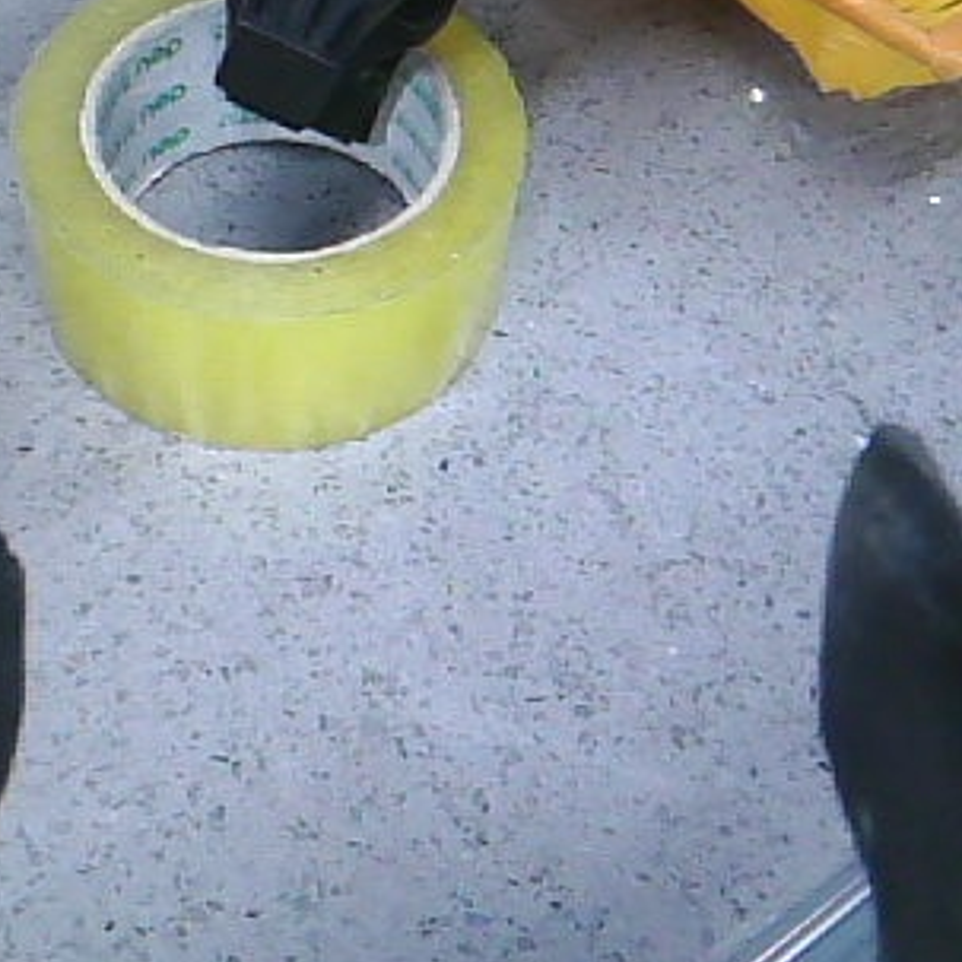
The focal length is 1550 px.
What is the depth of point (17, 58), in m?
0.410
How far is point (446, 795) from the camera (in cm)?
29.5
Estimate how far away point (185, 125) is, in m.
0.382
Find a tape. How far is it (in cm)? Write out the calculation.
Position in the image: (220, 344)
Endpoints: (24, 167), (504, 263)
Apparent size = √((504 - 24)² + (263 - 167)²) = 490 px
True size ≈ 10.2 cm
Distance = focal length · true size / apparent size = 1550 · 10.2 / 490 = 32.3 cm
